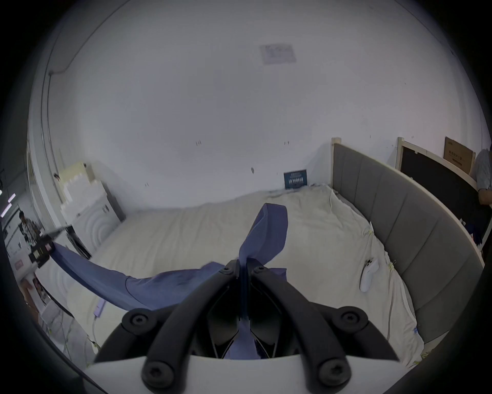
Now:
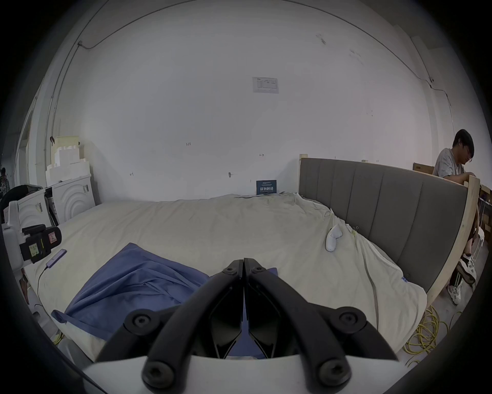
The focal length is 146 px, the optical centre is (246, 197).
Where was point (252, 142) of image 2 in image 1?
[273, 129]
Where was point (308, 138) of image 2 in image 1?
[339, 116]
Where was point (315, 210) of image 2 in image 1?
[354, 222]
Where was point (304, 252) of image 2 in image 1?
[337, 295]
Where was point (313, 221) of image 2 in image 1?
[351, 243]
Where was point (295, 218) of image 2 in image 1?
[331, 237]
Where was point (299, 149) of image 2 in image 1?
[329, 130]
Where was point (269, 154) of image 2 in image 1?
[295, 141]
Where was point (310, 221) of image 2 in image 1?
[348, 243]
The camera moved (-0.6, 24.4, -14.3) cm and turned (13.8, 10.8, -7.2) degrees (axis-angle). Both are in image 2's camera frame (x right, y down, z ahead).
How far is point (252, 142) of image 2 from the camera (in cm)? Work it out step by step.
Match in image 1: (273, 129)
Lens distortion: too large to triangulate
Depth ~ 114.6 cm
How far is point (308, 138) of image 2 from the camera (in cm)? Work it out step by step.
Match in image 1: (339, 116)
Lens distortion: too large to triangulate
Depth ~ 115.9 cm
